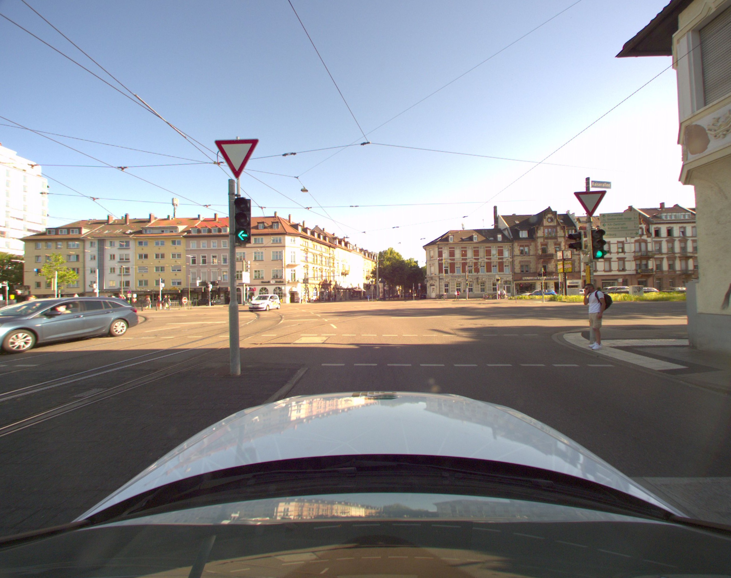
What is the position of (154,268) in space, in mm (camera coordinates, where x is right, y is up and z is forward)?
(-45381, 3936, 57332)

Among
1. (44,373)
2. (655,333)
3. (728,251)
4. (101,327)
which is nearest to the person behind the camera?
(44,373)

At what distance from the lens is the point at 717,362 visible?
17.1 feet

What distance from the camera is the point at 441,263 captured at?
2213 inches

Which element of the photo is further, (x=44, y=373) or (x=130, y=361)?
(x=130, y=361)

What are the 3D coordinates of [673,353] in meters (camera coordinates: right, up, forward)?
(6.67, -1.43, 6.02)

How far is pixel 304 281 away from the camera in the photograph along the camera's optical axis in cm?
5776

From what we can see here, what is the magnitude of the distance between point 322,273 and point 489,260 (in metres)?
38.6

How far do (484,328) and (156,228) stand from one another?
229 feet

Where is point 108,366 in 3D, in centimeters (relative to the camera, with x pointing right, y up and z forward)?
(-538, -161, 562)

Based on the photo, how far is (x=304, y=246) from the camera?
197 feet

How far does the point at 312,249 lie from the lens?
6382cm

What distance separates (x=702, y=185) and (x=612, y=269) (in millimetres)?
64792

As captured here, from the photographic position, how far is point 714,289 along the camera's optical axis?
586cm

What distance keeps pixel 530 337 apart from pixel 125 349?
11882mm

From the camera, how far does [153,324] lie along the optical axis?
568 inches

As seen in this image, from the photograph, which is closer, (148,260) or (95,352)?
(95,352)

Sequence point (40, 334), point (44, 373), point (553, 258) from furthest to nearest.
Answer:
point (553, 258)
point (40, 334)
point (44, 373)

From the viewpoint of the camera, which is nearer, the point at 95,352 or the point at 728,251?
the point at 728,251

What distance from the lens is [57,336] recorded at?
26.9 feet

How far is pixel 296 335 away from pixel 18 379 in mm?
5723

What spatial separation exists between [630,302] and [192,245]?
6972 cm

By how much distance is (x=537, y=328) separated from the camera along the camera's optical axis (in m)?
10.7
